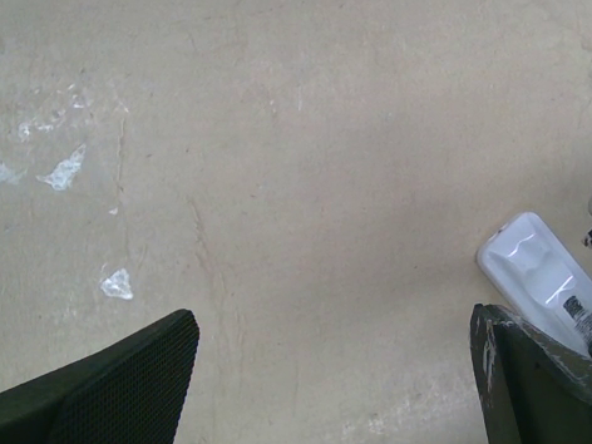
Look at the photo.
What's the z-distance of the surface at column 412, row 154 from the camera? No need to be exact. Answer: Somewhere near 34cm.
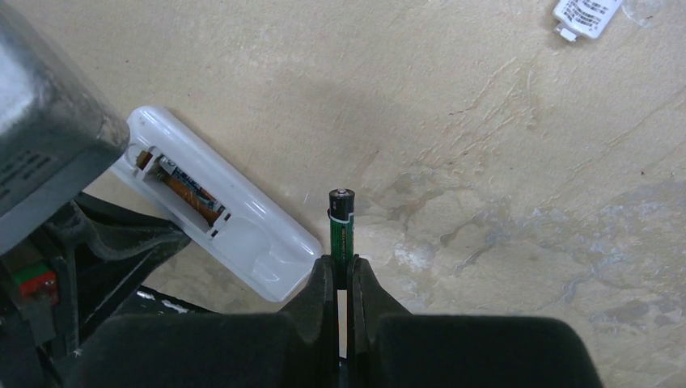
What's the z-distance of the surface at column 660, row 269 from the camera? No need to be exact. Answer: Somewhere near 19cm.
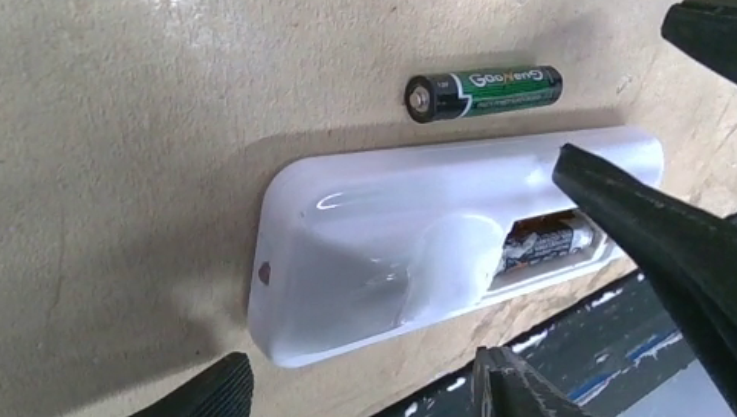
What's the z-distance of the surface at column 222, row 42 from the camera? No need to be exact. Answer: Somewhere near 11cm.
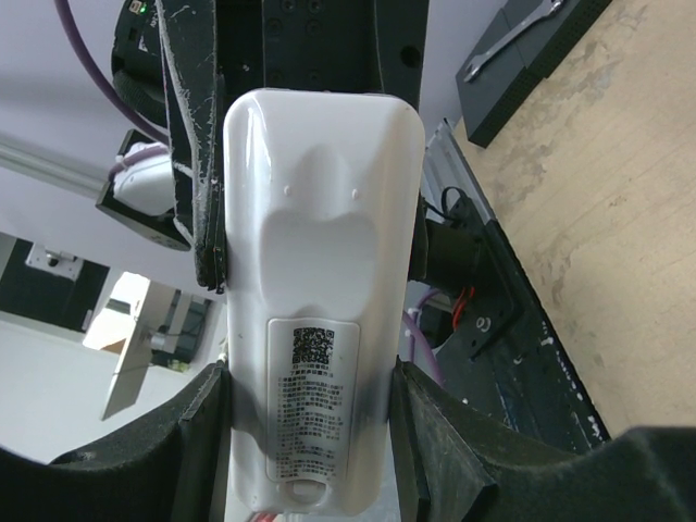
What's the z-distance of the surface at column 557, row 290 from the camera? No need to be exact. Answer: Somewhere near 38cm.
